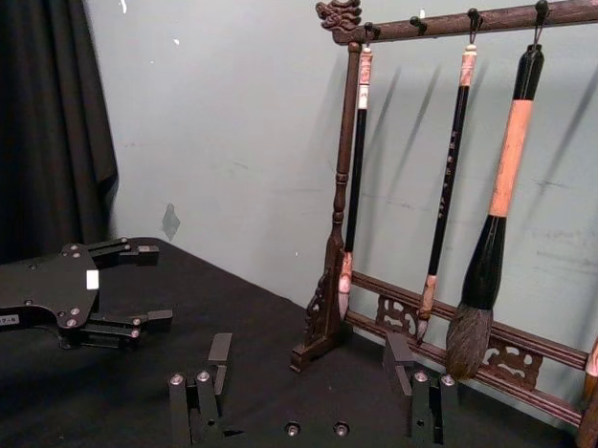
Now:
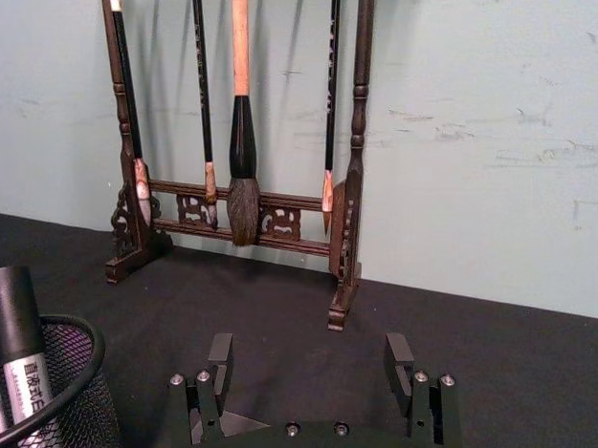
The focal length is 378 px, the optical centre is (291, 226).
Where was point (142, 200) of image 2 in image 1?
[342, 293]
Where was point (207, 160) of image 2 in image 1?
[430, 272]
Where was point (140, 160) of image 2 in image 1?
[350, 254]
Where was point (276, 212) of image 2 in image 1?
[507, 349]
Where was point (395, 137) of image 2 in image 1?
out of view
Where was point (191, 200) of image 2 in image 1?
[396, 304]
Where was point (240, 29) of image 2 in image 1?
[516, 144]
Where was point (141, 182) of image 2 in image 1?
[346, 276]
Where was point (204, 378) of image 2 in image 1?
on the gripper
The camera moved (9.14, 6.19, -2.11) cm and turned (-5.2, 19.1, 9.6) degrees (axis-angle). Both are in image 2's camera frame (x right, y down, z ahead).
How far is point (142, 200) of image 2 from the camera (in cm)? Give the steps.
In image 1: (342, 293)
Lens distortion: small
Corrected for the turn = (342, 293) rotated by (5.2, -19.1, -9.6) degrees = (223, 260)
Disparity in x = 223 − 142 = 81 px
Pixels from centre = 223 − 291 = -68 px
Depth = (focal length × move right − pixels from centre × move ahead) / disparity = (378 × 9.14 − (-68) × (-2.11)) / 81 = (3454.92 − 143.48) / 81 = 3311.44 / 81 = 40.9 cm
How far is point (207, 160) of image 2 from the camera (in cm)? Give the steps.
In image 1: (430, 272)
Lens distortion: small
Corrected for the turn = (430, 272) rotated by (5.2, -19.1, -9.6) degrees = (301, 224)
Disparity in x = 301 − 207 = 94 px
Pixels from centre = 301 − 291 = 10 px
Depth = (focal length × move right − pixels from centre × move ahead) / disparity = (378 × 9.14 − 10 × (-2.11)) / 94 = (3454.92 − (-21.1)) / 94 = 3476.02 / 94 = 37.0 cm
